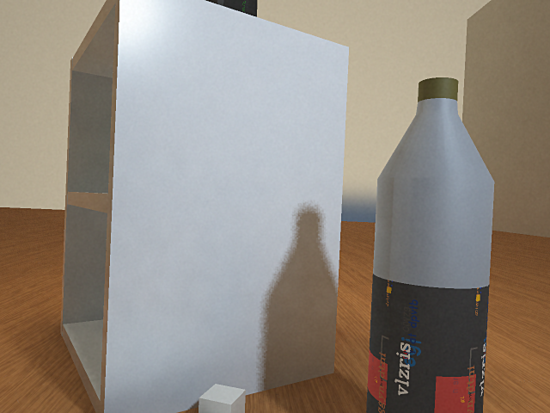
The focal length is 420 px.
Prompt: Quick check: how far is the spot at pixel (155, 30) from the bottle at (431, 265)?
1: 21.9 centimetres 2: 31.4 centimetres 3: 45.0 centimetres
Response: 2

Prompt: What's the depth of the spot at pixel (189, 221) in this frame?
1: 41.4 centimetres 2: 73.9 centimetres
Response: 1

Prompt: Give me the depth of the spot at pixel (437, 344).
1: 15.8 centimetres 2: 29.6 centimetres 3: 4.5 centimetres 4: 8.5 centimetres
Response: 2

